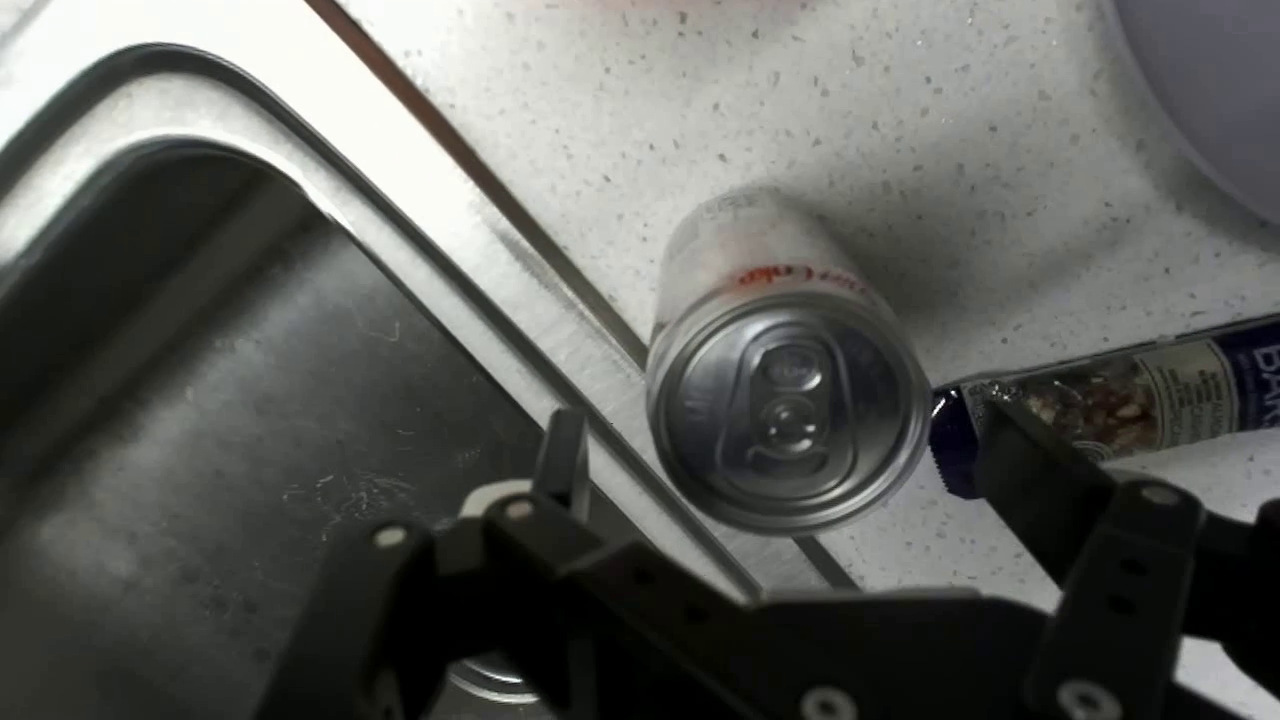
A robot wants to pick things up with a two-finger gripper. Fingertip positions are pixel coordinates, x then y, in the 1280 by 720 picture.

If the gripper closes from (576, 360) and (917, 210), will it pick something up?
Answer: Yes

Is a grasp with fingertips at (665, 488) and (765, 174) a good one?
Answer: Yes

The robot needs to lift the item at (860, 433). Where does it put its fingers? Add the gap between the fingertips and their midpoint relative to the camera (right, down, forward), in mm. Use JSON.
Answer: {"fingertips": [[614, 407], [936, 305]], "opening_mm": 77, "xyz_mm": [28, 2, 169]}

